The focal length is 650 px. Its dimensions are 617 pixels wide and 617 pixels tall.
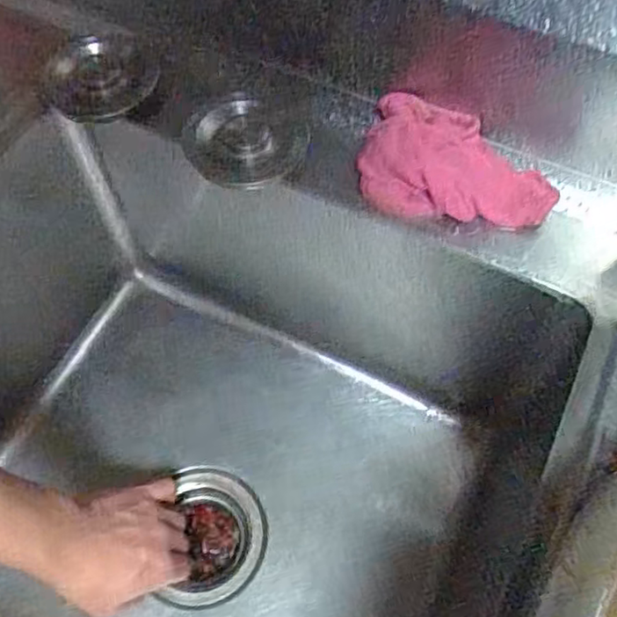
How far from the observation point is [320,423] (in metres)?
0.598

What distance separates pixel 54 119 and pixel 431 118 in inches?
10.58

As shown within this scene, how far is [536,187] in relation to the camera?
1.360ft

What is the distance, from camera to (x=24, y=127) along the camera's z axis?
0.471 meters

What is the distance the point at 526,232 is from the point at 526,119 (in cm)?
7.1

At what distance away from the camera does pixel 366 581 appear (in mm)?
534

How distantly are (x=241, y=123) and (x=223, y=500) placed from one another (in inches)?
12.96

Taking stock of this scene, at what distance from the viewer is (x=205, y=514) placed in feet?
1.965

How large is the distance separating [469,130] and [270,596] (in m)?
0.391

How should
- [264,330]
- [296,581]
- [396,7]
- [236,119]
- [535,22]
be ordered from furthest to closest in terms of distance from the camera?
[264,330] → [296,581] → [236,119] → [396,7] → [535,22]

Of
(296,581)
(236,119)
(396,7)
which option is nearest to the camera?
(396,7)

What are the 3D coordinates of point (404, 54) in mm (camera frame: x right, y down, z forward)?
(62, -163, 415)

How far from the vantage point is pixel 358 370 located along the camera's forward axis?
61.2cm

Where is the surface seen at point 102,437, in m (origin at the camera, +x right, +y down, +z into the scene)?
(-0.189, 0.118, 0.594)

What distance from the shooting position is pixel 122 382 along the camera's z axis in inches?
24.35

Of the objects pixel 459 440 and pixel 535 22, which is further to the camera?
pixel 459 440

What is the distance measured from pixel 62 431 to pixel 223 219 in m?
0.249

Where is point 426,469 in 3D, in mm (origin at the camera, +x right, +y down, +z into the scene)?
(105, 143, 573)

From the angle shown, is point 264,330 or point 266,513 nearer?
point 266,513

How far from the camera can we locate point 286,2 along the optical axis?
427 millimetres

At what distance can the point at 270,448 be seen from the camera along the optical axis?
59.1 centimetres

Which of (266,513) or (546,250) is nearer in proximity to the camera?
(546,250)

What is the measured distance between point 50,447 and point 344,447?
0.265m
